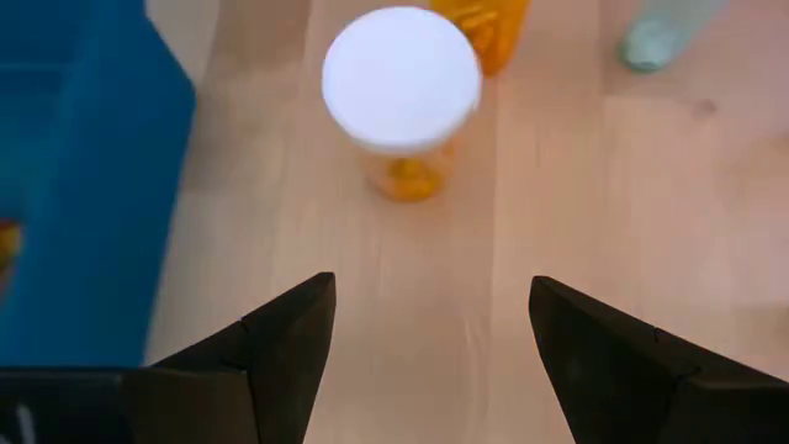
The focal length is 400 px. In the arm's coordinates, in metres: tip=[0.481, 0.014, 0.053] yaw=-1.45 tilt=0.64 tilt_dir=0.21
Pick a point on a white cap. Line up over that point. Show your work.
White cap: pixel (401, 67)
Going straight down, the gripper lands at: (431, 312)
Gap right in the image ≈ -0.009 m
Gap up in the image ≈ 0.066 m
Image right, in the arm's axes = (cos(yaw), sin(yaw)) = (cos(-1.45), sin(-1.45)) = (0.121, -0.993)
Image up, in the arm's axes = (-sin(yaw), cos(yaw)) = (0.993, 0.121)
Move = gap right · image right + gap up · image up = -0.009 · (0.121, -0.993) + 0.066 · (0.993, 0.121) = (0.064, 0.017) m
Goal = tip + move = (0.481, 0.014) + (0.064, 0.017) = (0.545, 0.031) m
Distance to move = √(0.064² + 0.017²) = 0.066 m
Lined up already (within 0.02 m)? 0.066 ≥ 0.02, so no
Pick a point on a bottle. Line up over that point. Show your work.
Bottle: pixel (488, 19)
Going straight down, the gripper lands at: (431, 312)
Gap right in the image ≈ 0.023 m
Gap up in the image ≈ 0.108 m
Image right, in the arm's axes = (cos(yaw), sin(yaw)) = (cos(-1.45), sin(-1.45)) = (0.121, -0.993)
Image up, in the arm's axes = (-sin(yaw), cos(yaw)) = (0.993, 0.121)
Move = gap right · image right + gap up · image up = 0.023 · (0.121, -0.993) + 0.108 · (0.993, 0.121) = (0.110, -0.010) m
Goal = tip + move = (0.481, 0.014) + (0.110, -0.010) = (0.591, 0.004) m
Distance to move = √(0.110² + (-0.010)²) = 0.110 m
Lined up already (within 0.02 m)? 0.110 ≥ 0.02, so no
